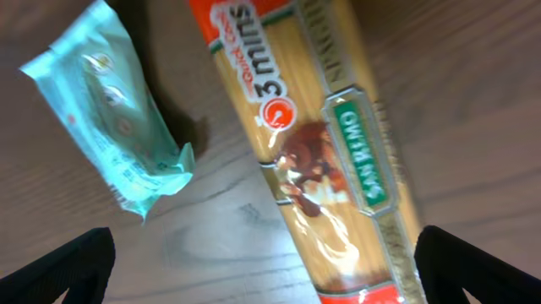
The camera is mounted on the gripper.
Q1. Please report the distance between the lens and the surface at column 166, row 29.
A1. Around 18.3cm

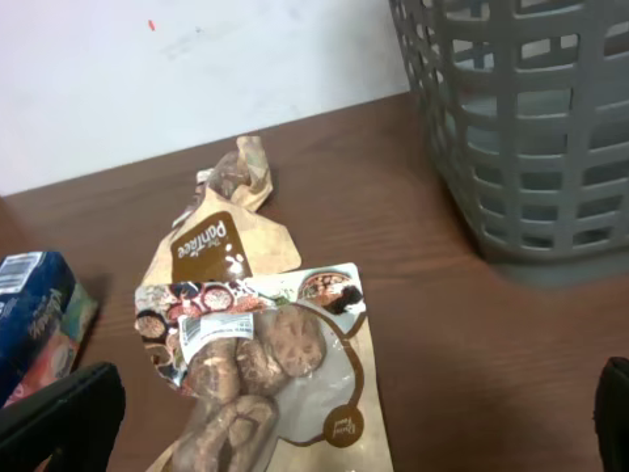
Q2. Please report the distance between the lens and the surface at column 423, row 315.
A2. Around 29.7cm

